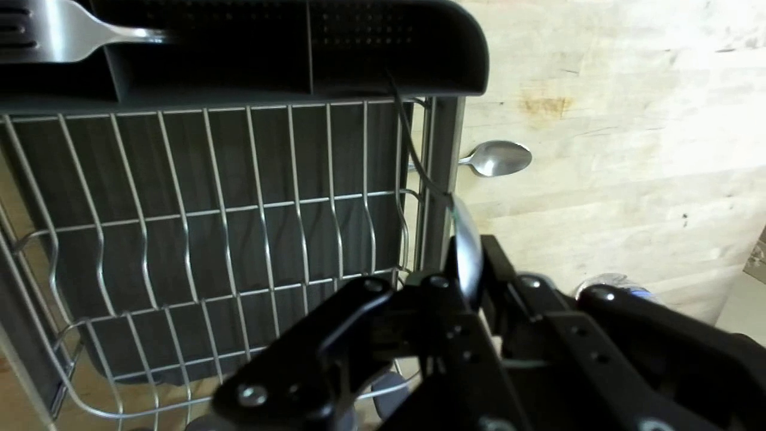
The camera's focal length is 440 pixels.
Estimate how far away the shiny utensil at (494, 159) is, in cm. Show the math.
Actual span ≈ 3.9 cm
Endpoints: (493, 141), (496, 176)
Apparent span = √((496 − 493)² + (176 − 141)²) = 35 px
Depth = focal length × actual span ÷ apparent span = 440 × 3.9 ÷ 35 = 49.0 cm
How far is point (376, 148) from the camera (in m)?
0.38
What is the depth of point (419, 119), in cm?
43.9
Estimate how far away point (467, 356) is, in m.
0.09
